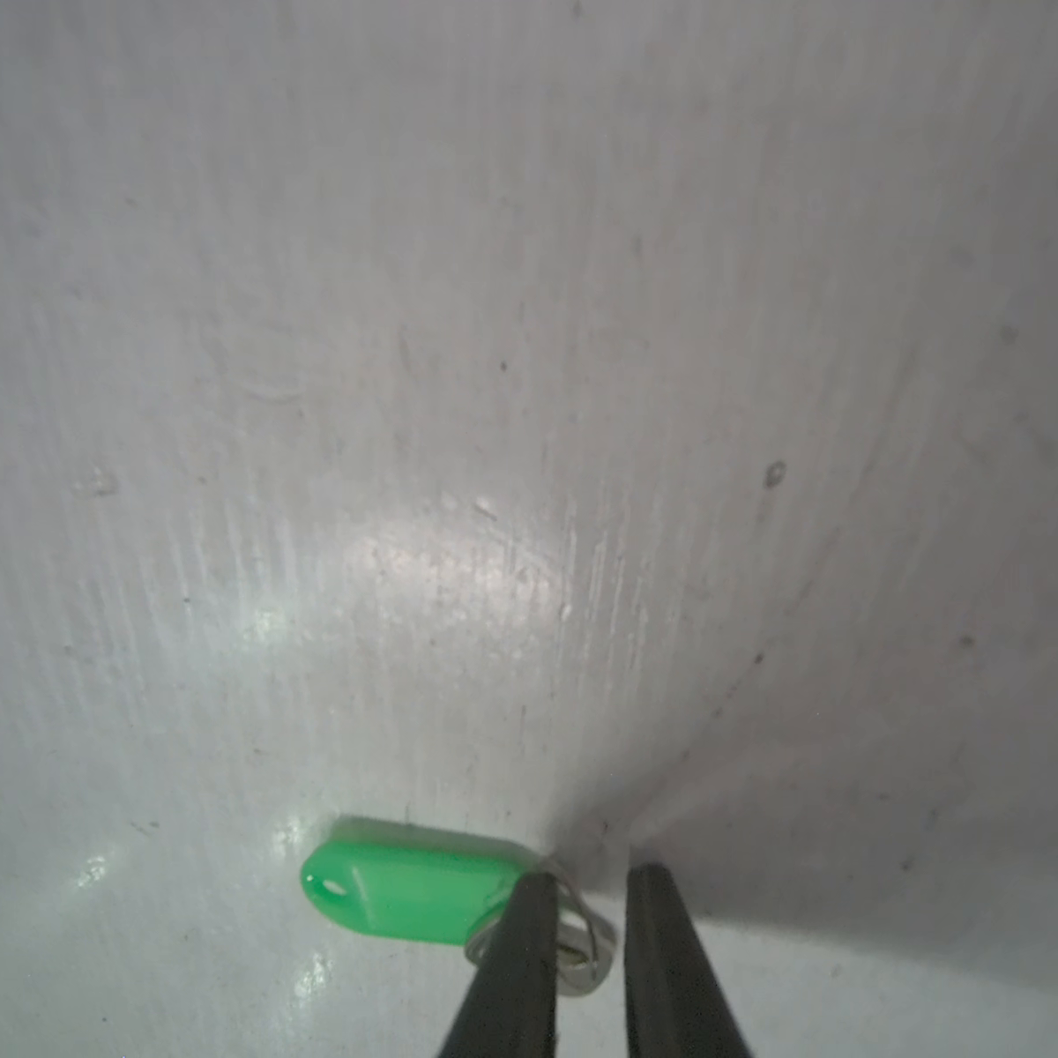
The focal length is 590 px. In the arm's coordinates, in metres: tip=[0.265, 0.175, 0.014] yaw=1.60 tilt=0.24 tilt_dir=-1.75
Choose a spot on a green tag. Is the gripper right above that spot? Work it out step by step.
Green tag: at (408, 883)
Where the gripper would land: (566, 880)
Offset right in the picture ≈ -0.026 m
Offset up in the picture ≈ -0.003 m
Picture right, in the arm's axes = (cos(yaw), sin(yaw)) = (cos(1.60), sin(1.60)) = (-0.029, 1.000)
Picture up, in the arm's axes = (-sin(yaw), cos(yaw)) = (-1.000, -0.029)
Move = offset right × picture right + offset up × picture up = -0.026 × (-0.029, 1.000) + (-0.003) × (-1.000, -0.029) = (0.004, -0.026) m
Goal = tip + move = (0.265, 0.175) + (0.004, -0.026) = (0.269, 0.149) m
Length of the move = √(0.004² + (-0.026)²) = 0.026 m
Lined up (within 0.02 m)? 0.026 ≥ 0.02, so no
